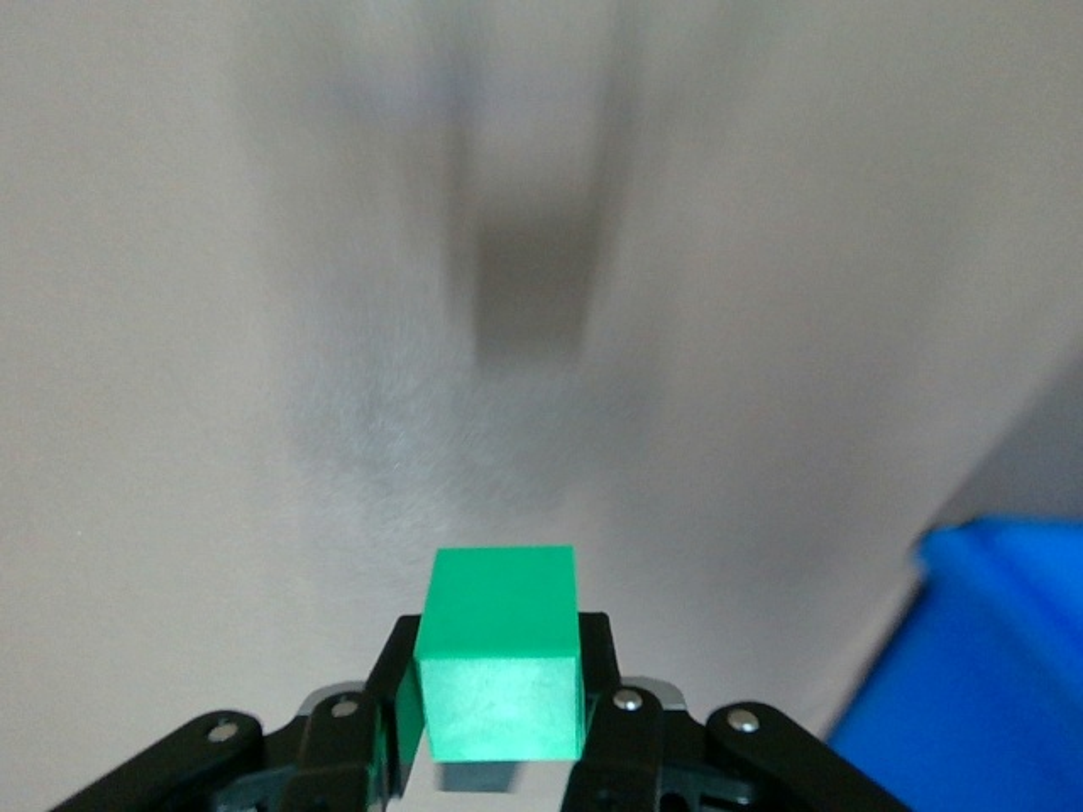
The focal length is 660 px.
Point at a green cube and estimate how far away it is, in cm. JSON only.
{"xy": [500, 670], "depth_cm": 13.5}
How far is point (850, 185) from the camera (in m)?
0.202
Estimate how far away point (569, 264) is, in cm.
20.7
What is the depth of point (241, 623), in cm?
27.6
